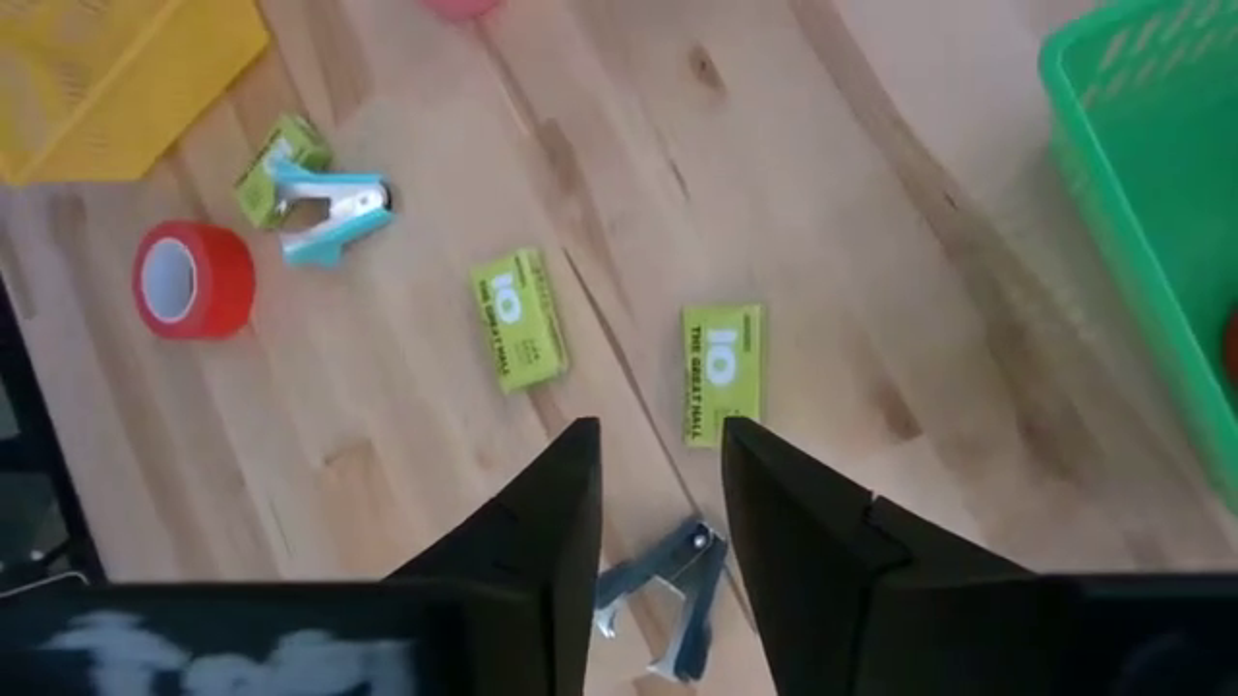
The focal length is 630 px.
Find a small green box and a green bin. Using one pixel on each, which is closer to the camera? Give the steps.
Small green box: pixel (509, 281), depth ≈ 25.8 cm
Green bin: pixel (1142, 60), depth ≈ 16.4 cm
Compare the depths: 16.4 < 25.8
Closer to the camera: green bin
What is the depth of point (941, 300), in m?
0.21
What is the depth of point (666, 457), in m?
0.25
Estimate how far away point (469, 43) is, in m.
0.28
